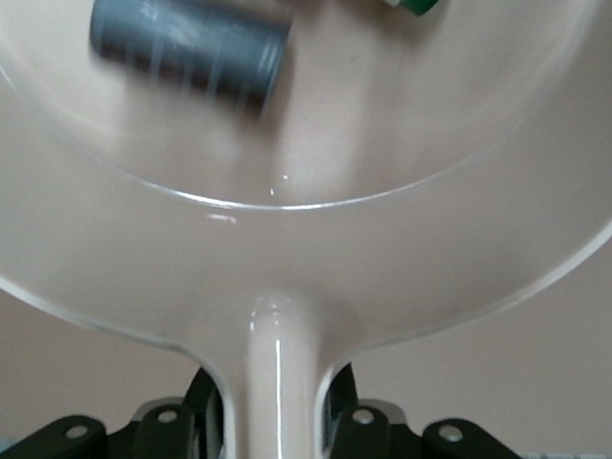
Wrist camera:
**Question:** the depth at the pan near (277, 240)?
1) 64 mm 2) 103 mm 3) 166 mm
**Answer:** 3)

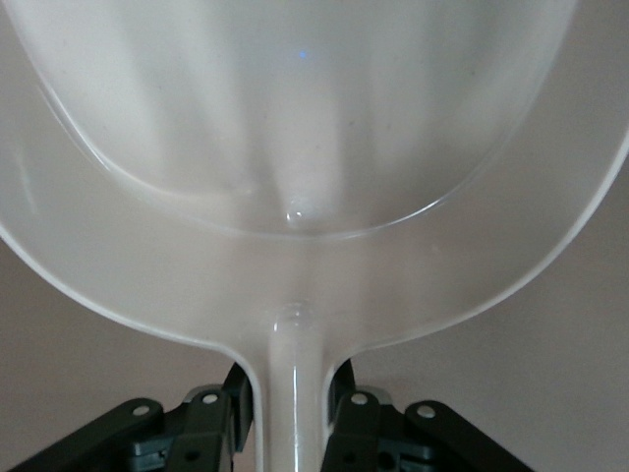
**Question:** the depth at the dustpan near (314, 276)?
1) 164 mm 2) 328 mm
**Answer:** 1)

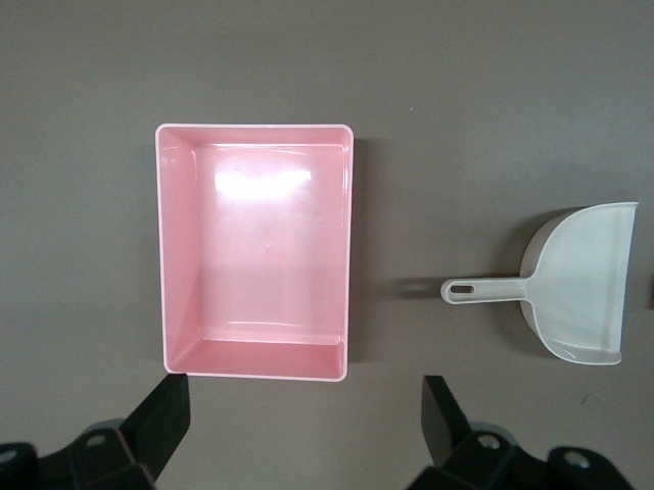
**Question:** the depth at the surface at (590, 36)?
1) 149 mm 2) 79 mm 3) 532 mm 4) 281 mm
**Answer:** 3)

